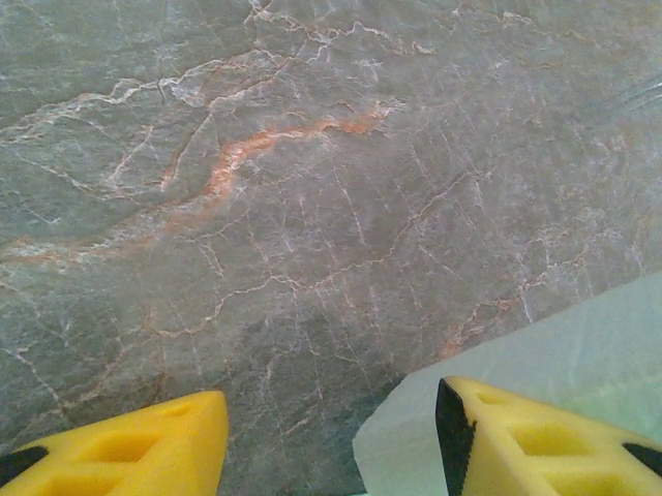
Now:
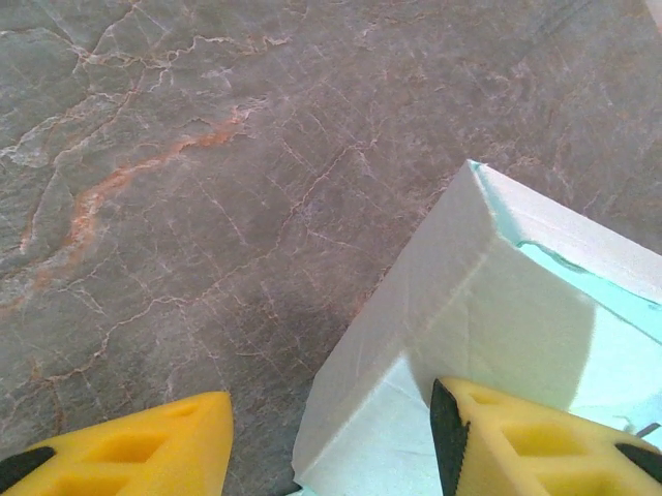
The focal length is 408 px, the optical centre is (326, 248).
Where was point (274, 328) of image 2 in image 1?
[373, 338]
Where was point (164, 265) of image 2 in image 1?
[288, 242]
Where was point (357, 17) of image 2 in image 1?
[493, 48]
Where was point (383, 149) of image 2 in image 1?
[495, 184]
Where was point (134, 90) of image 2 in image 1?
[294, 57]
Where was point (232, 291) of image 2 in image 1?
[343, 288]
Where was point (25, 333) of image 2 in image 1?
[146, 276]
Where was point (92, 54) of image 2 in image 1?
[264, 9]
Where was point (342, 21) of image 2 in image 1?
[481, 48]
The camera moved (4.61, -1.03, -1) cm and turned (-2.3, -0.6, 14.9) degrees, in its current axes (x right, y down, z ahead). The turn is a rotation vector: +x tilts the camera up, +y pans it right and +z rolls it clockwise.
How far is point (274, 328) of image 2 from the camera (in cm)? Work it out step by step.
Match in image 1: (373, 338)
Lens distortion: small
With the camera's turn undone = (373, 338) rotated by (2.3, 0.6, -14.9) degrees = (396, 306)
Shift in x = 396 - 274 = 122 px
Pixels from centre = 396 - 326 = 70 px
Depth = (focal length × move right - pixels from centre × move ahead) / shift = (408 × 4.61 - 70 × (-1)) / 122 = (1880.88 - (-70)) / 122 = 1950.88 / 122 = 16.0 cm
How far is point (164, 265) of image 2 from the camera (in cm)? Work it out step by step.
Match in image 1: (288, 242)
Lens distortion: small
With the camera's turn undone = (288, 242) rotated by (2.3, 0.6, -14.9) degrees = (290, 235)
Shift in x = 290 - 164 = 126 px
Pixels from centre = 290 - 326 = -36 px
Depth = (focal length × move right - pixels from centre × move ahead) / shift = (408 × 4.61 - (-36) × (-1)) / 126 = (1880.88 - 36) / 126 = 1844.88 / 126 = 14.6 cm
